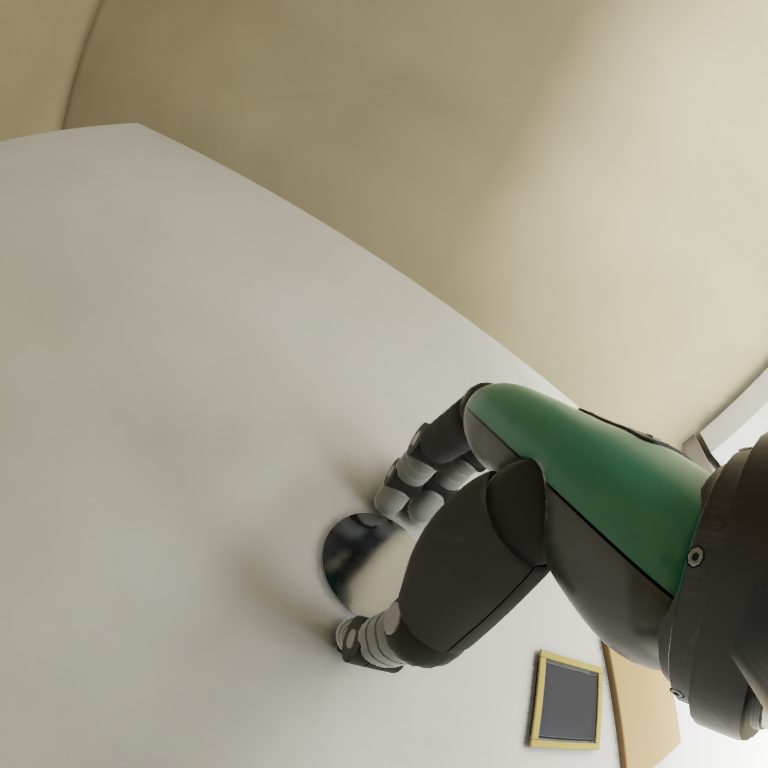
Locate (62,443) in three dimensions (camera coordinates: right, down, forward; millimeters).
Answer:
(-173, 32, 148)

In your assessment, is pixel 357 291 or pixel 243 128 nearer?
pixel 357 291

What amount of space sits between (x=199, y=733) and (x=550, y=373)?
93.4cm

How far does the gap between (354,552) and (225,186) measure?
502 millimetres

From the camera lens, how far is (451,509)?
9.9 centimetres

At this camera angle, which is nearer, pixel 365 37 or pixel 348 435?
pixel 348 435

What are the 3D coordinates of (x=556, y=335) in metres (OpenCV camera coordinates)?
(0.406, -0.114, 0.817)

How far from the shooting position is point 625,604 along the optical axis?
5.3cm

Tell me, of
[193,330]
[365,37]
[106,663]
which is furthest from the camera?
[365,37]

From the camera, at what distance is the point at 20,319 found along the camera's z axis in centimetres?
16.8

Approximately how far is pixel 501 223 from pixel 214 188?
22.37 inches

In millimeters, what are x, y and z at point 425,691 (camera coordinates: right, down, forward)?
(23, 172, 160)

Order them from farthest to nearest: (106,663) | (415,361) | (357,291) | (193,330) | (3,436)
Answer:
(357,291) → (415,361) → (193,330) → (3,436) → (106,663)

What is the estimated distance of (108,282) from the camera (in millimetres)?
235

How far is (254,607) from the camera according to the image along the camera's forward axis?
155 mm

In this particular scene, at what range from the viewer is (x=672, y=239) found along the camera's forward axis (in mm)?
612

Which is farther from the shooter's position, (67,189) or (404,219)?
(404,219)

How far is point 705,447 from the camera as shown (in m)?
0.83

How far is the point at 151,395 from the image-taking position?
201 mm

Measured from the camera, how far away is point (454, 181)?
0.70 m

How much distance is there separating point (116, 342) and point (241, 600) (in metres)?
0.18

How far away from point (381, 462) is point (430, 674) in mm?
150

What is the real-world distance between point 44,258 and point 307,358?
0.25m
